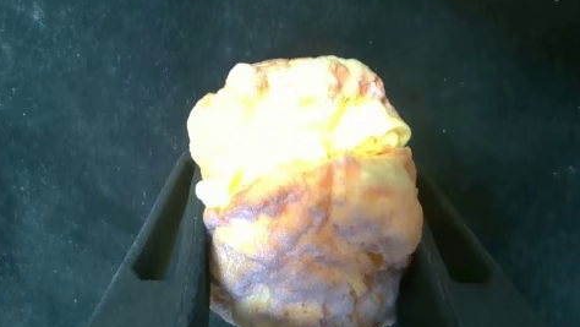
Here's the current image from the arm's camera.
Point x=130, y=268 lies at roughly 85 mm from the camera.
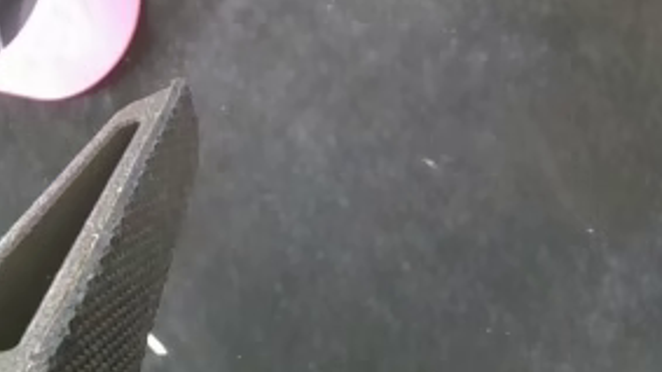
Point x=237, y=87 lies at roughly 305 mm from the camera.
